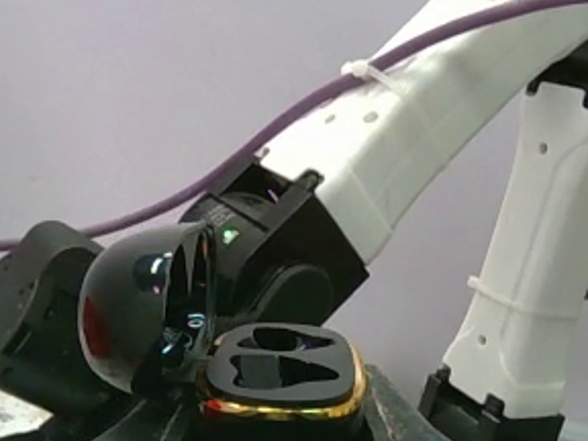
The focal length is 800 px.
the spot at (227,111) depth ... 800 mm
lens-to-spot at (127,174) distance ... 836 mm
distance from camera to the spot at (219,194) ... 378 mm
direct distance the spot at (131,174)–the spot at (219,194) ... 477 mm
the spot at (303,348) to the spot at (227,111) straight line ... 681 mm
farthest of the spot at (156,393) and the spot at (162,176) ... The spot at (162,176)
